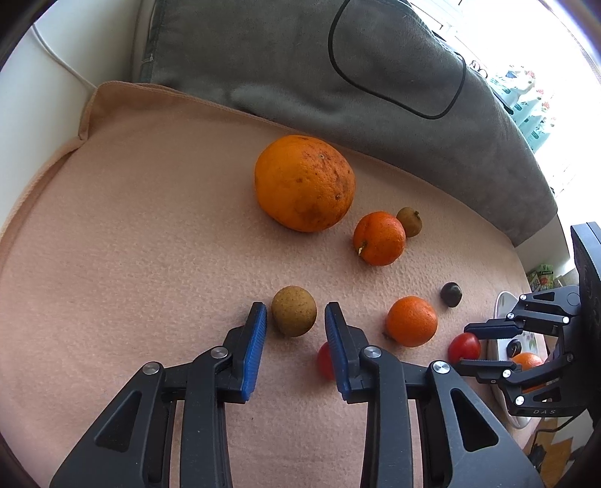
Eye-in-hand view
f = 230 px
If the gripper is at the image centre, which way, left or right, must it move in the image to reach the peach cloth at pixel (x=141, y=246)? Left.
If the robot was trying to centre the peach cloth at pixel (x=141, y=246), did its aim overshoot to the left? No.
